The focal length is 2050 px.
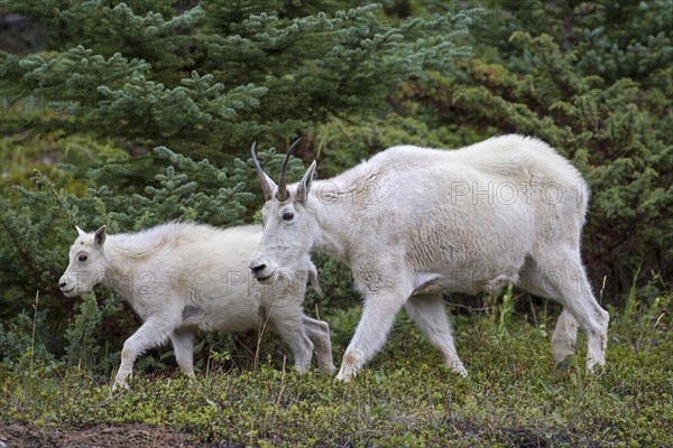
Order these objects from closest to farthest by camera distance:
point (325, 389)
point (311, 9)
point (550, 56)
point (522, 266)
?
point (325, 389) < point (522, 266) < point (311, 9) < point (550, 56)

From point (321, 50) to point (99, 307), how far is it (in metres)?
3.84

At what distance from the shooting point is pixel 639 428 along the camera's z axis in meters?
15.3

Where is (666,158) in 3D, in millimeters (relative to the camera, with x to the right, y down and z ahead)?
(4110, -816, 25531)

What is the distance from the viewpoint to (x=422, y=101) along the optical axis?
1145 inches

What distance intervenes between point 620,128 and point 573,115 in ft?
3.86

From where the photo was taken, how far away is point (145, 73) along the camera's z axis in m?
20.8

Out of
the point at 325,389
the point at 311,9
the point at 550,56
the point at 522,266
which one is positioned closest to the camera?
the point at 325,389

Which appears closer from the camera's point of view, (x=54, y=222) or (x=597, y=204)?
(x=54, y=222)

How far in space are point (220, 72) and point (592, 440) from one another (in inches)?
317

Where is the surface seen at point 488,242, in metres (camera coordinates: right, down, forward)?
(1.37, 0.17, 18.47)

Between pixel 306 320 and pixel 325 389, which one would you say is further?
pixel 306 320

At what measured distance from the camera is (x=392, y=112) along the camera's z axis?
28266 millimetres

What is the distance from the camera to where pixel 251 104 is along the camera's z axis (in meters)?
19.9

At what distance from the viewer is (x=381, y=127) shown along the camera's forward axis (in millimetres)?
26828

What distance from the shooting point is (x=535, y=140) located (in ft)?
66.8

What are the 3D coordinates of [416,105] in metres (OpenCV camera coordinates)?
(1.20, -1.77, 30.73)

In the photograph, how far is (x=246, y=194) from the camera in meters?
19.4

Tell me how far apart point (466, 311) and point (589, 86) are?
427 cm

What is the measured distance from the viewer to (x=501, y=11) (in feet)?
108

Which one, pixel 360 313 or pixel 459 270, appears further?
pixel 360 313

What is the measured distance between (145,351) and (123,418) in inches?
159

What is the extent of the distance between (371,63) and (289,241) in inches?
165
